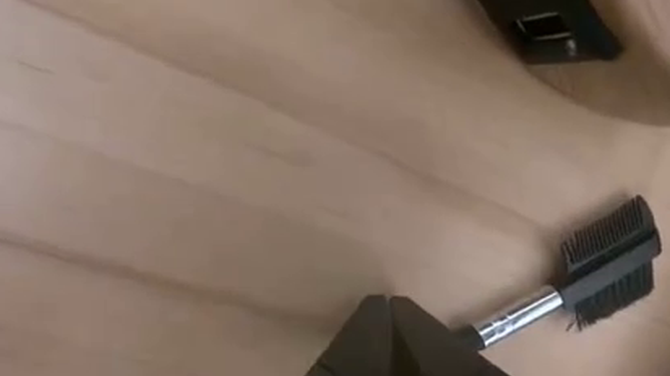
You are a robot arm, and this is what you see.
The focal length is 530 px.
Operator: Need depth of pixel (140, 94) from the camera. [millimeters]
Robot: Somewhere near 89 mm.
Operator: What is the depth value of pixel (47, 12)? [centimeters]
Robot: About 8.4 cm.
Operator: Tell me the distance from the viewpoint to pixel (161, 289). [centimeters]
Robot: It's roughly 9.6 cm from the lens.
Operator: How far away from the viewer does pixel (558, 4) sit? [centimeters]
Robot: The depth is 8.2 cm.
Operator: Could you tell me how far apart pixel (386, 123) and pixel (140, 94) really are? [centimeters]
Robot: approx 4.4 cm
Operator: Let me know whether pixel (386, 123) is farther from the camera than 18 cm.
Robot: No
